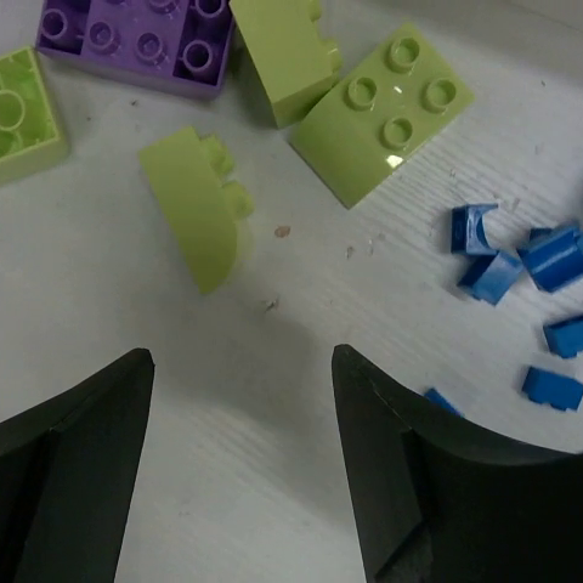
- To slide the lime-green sloped brick seen at (205, 209) away from the lime brick seen at (298, 66), which way should I push it, left or right, from the camera's view?
- Left.
- Reading the image from its left edge, does the lime brick seen at (298, 66) come later than the purple brick seen at (163, 45)?
- Yes.
- Which half of the photo could be discarded by mistake without losing the purple brick seen at (163, 45), left or right?
- Right.
